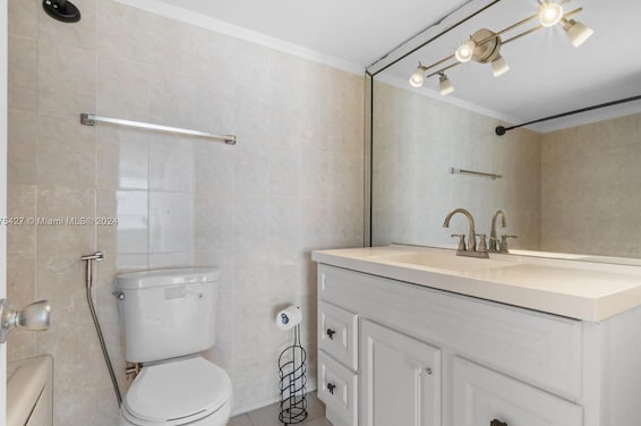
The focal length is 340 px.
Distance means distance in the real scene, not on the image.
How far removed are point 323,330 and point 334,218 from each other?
2.35 feet

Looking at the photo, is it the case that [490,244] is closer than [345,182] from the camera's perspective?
Yes

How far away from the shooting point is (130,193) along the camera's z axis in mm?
1571

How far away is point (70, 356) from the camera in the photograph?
1.45 metres

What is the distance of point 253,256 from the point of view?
1.85 m

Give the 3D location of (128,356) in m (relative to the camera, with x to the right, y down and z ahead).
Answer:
(-0.81, 0.61, 1.44)

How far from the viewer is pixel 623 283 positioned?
3.01 ft

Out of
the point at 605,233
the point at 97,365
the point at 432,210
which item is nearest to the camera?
the point at 605,233

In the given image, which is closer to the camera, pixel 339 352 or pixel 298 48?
pixel 339 352

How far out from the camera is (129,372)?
151 centimetres

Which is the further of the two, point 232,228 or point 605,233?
point 232,228

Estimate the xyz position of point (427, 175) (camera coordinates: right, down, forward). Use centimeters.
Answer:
(62, -22, 191)

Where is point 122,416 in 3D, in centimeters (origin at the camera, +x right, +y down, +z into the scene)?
(-68, 70, 117)

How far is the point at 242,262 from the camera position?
1.82m

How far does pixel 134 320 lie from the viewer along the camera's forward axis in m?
1.43

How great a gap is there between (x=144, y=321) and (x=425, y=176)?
1.58 m

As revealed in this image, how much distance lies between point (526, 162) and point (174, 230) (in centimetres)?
165

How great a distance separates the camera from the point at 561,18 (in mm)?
1263

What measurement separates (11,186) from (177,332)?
85 cm

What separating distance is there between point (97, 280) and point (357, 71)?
188 cm

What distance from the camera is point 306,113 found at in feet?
6.69

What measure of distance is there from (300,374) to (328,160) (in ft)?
4.29

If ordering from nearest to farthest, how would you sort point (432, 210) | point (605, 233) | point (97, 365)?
point (605, 233) → point (97, 365) → point (432, 210)
